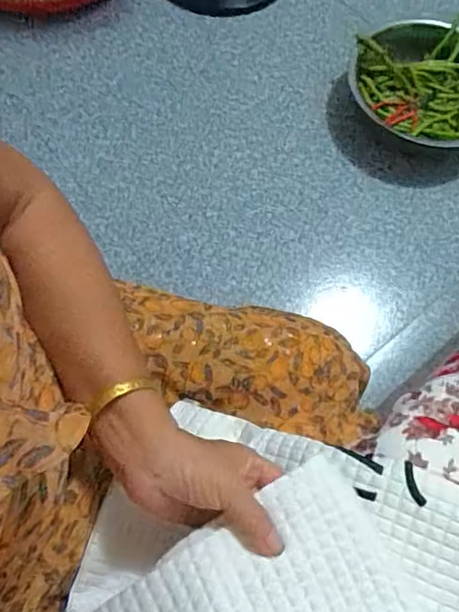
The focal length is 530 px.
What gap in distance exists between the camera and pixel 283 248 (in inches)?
38.91

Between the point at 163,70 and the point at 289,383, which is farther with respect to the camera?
the point at 163,70

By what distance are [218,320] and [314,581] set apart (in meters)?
0.246

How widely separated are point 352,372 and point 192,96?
0.799 meters

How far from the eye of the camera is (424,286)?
97.0 cm

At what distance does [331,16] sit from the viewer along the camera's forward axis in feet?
3.807

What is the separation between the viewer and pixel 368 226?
100.4 cm

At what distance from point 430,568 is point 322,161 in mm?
814

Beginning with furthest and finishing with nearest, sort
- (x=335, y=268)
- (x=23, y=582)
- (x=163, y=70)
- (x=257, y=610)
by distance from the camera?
(x=163, y=70) > (x=335, y=268) > (x=23, y=582) > (x=257, y=610)

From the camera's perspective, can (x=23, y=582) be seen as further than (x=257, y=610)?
Yes

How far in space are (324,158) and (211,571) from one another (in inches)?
33.70

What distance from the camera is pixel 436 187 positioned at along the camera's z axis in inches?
40.07

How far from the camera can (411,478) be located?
1.330 ft

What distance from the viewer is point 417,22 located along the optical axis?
1.062m

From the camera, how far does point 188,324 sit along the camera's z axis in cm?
51.7

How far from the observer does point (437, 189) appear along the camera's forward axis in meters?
1.016

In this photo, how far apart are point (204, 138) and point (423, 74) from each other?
46.3 cm

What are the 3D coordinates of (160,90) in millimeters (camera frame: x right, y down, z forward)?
(-145, -456, 1092)

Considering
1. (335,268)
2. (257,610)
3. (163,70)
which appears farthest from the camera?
(163,70)

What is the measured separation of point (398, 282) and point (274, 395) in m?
0.542

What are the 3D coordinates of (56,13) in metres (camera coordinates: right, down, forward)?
(-0.373, -0.636, 1.120)

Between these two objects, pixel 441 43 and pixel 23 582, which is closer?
pixel 23 582

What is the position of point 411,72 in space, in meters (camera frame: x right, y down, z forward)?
(0.371, -0.475, 1.037)
